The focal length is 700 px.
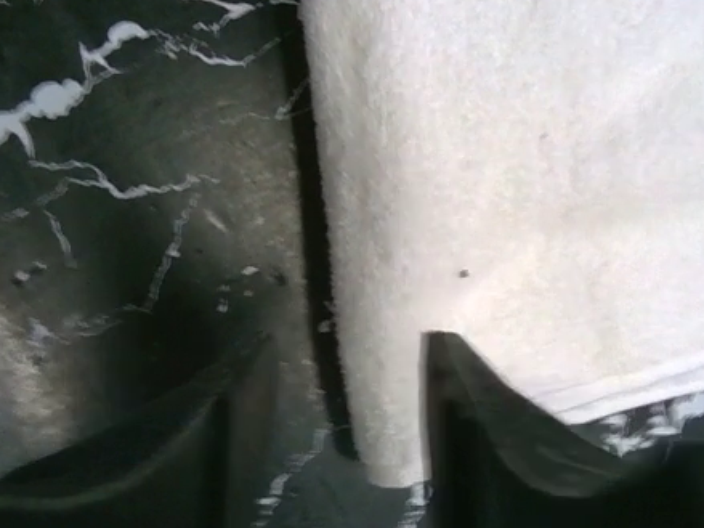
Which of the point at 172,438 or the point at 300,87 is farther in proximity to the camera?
the point at 300,87

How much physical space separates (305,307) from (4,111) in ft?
0.324

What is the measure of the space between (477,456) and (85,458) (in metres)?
0.045

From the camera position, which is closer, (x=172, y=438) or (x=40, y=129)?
(x=172, y=438)

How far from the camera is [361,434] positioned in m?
0.208

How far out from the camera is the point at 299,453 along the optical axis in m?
0.220

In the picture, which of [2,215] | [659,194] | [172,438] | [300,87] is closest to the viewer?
[172,438]

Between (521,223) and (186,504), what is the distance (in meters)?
0.160

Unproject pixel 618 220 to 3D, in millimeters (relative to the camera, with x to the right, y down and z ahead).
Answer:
(89, -14, 228)

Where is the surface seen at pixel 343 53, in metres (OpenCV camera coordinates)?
(-0.002, -0.058, 0.191)

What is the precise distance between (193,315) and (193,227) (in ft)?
0.085

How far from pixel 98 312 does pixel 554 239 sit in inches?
5.48

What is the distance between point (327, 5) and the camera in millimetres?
190

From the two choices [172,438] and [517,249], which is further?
[517,249]

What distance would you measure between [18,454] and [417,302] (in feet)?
0.393

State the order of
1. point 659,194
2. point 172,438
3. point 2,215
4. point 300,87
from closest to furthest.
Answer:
1. point 172,438
2. point 2,215
3. point 300,87
4. point 659,194

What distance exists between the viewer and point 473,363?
0.121m

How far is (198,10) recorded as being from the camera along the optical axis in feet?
0.656

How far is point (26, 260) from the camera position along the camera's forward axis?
0.192m

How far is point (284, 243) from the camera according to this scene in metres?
0.213

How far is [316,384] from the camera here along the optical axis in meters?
0.220

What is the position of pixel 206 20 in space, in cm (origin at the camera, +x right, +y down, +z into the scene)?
(-4.1, -7.0, 20.1)

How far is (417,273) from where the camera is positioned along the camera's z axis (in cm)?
20.5
